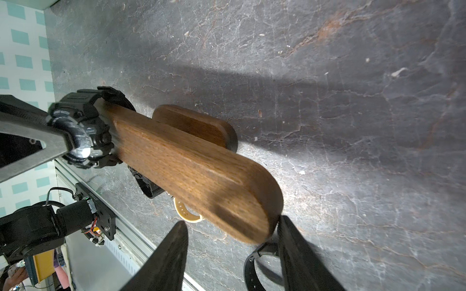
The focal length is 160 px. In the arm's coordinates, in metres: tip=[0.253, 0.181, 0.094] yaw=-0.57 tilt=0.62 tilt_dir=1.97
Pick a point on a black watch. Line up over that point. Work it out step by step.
Black watch: at (73, 114)
Where the gripper would land: (234, 229)
Gap right in the picture ≈ -0.136 m
Gap up in the picture ≈ 0.066 m
Picture right, in the arm's axes = (cos(yaw), sin(yaw)) = (cos(-0.57), sin(-0.57)) = (0.842, -0.540)
Picture up, in the arm's axes = (-sin(yaw), cos(yaw)) = (0.540, 0.842)
Move = gap right × picture right + gap up × picture up = -0.136 × (0.842, -0.540) + 0.066 × (0.540, 0.842) = (-0.079, 0.129) m
Goal = tip + move = (0.253, 0.181) + (-0.079, 0.129) = (0.174, 0.310) m
Distance to move = √((-0.079)² + 0.129²) = 0.151 m
Lined up already (within 0.02 m)? 0.151 ≥ 0.02, so no
